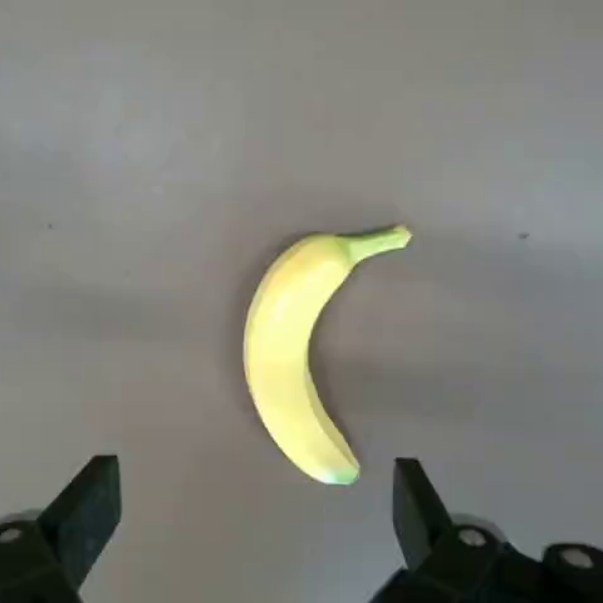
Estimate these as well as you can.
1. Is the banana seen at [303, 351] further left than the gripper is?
no
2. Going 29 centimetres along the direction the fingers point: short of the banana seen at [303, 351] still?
no
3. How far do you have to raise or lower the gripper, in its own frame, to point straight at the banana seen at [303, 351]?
up: 0.7 centimetres
